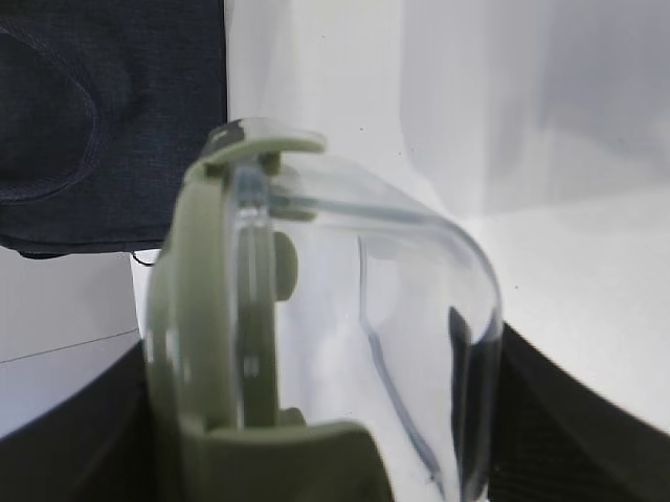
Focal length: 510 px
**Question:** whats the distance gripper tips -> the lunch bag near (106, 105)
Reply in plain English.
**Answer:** From the fingertips, the distance to the lunch bag near (106, 105) comes to 34.0 centimeters.

